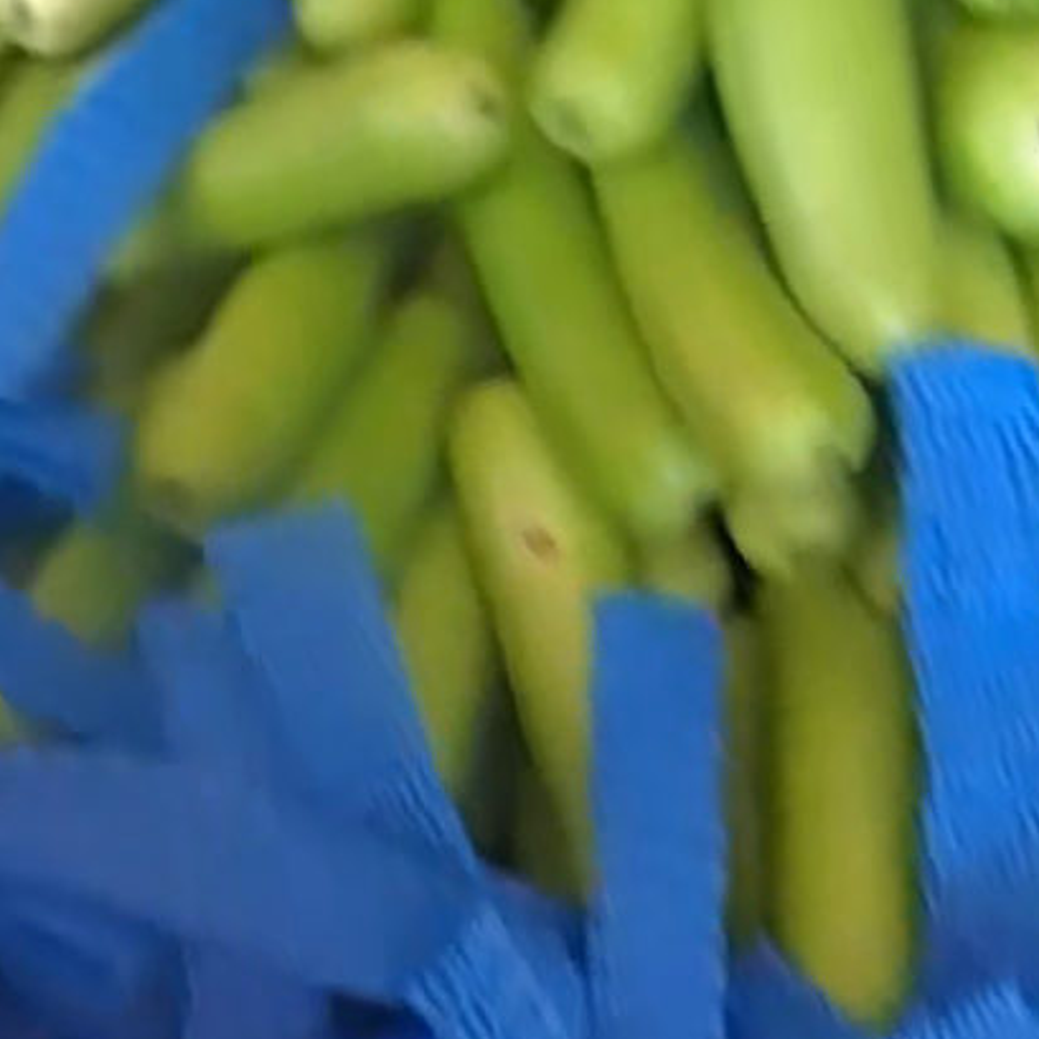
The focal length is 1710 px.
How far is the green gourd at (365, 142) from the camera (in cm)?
71.3
